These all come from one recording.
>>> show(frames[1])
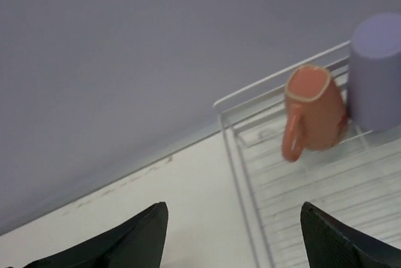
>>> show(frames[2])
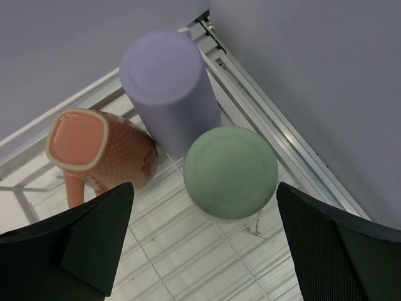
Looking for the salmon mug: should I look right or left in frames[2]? left
